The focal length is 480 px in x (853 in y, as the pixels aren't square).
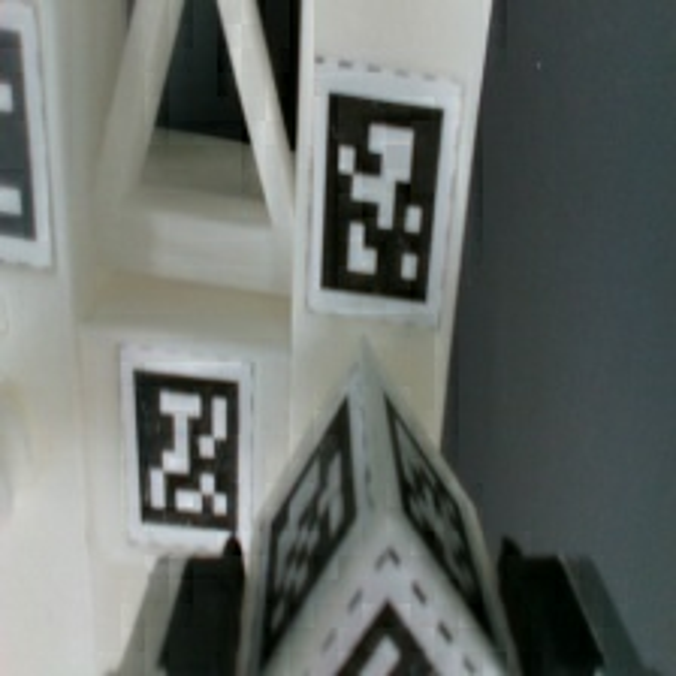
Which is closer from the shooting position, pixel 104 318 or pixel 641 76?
pixel 104 318

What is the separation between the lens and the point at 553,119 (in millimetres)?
178

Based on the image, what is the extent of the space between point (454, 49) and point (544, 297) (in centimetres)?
13.3

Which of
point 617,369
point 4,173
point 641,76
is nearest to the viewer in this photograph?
point 4,173

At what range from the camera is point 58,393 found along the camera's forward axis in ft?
0.313

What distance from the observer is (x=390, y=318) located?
9.2cm

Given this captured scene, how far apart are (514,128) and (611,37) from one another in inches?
1.44

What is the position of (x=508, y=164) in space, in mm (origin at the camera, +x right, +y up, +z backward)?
(63, 36, -182)

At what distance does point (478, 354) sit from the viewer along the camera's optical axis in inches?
7.93

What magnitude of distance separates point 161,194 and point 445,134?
5.7 cm

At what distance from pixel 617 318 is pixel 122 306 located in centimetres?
18.8

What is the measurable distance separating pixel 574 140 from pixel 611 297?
0.042m

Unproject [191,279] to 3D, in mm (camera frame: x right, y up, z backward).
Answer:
(-31, 6, -99)

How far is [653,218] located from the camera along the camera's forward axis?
0.617ft

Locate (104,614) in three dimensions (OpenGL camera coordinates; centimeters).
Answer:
(-5.4, -3.6, -10.8)

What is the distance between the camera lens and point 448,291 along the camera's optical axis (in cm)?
9.1

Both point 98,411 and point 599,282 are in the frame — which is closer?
point 98,411

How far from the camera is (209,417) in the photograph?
0.097 metres

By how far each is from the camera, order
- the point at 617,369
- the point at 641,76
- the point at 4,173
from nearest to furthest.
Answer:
the point at 4,173
the point at 641,76
the point at 617,369

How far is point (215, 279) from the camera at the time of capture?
9.9cm

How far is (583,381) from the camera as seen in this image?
20.5 centimetres

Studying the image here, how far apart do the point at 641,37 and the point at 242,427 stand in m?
0.163

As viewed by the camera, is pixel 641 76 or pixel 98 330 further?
pixel 641 76
